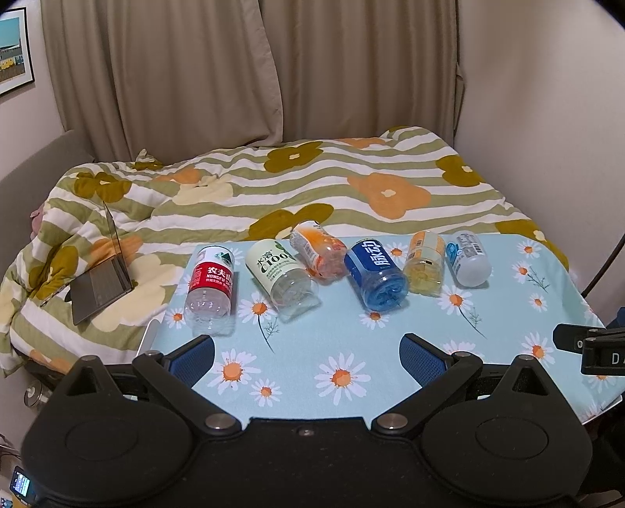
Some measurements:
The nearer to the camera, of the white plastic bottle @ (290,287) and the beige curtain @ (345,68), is the white plastic bottle.
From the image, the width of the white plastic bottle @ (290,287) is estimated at two inches.
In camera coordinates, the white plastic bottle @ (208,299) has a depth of fourteen inches.
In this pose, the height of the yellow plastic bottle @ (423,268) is two inches.
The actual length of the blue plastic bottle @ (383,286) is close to four inches.
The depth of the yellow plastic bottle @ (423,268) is fourteen inches.
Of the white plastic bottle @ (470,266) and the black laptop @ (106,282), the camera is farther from the black laptop.
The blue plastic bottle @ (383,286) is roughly two inches across.
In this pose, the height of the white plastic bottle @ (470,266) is two inches.
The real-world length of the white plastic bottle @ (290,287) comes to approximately five inches.
